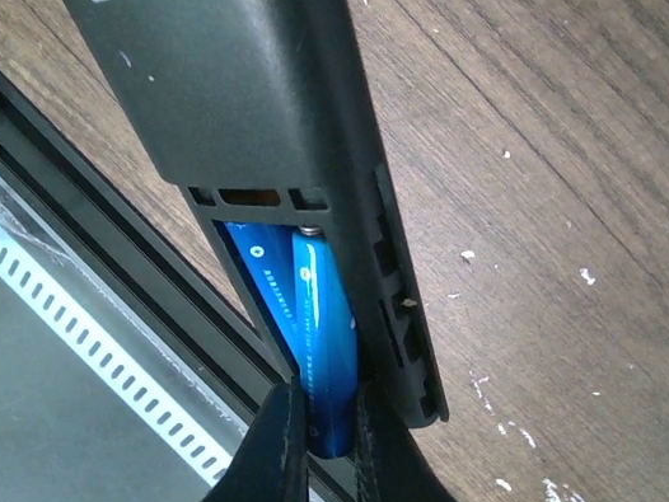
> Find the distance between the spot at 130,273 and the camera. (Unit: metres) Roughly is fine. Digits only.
0.31
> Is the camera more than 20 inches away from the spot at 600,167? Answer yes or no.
no
